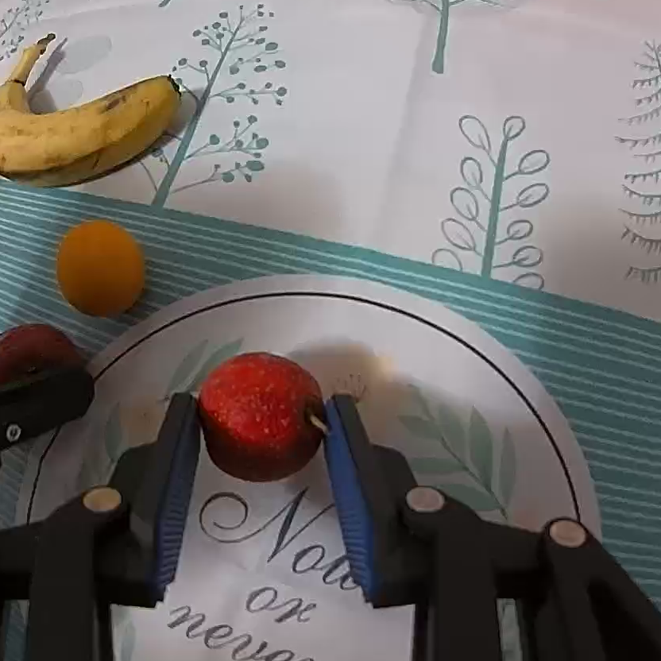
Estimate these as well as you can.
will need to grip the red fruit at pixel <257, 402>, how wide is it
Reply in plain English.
I'd estimate 2.8 cm.
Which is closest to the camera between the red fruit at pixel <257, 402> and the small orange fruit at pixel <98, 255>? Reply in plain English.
The red fruit is in front.
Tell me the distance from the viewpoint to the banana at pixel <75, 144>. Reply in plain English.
Depth: 19.0 cm.
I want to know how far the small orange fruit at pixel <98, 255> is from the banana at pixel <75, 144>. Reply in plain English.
It's about 6.2 cm.
